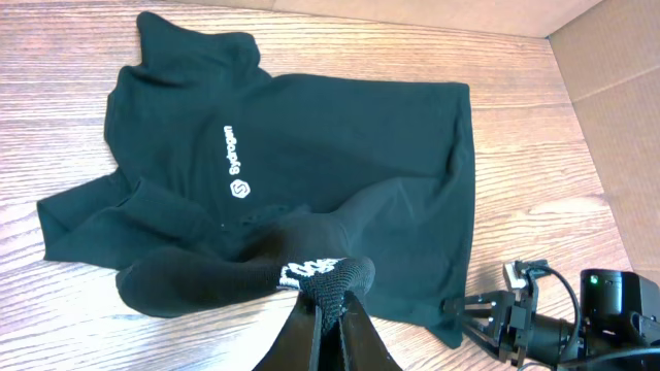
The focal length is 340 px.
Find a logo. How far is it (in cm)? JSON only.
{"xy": [239, 187], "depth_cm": 41.6}
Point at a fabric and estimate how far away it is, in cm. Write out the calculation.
Position in the image: (290, 169)
Opposite edges: (113, 156), (471, 232)
Span in the image = √((471 − 113)² + (232 − 156)²) = 366 px
True span ≈ 50.5 cm
Distance = focal length × true span ÷ span in the image = 340 × 50.5 ÷ 366 = 46.9 cm
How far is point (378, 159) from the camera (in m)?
0.510
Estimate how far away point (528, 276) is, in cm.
44.7
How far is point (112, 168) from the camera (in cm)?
36.8
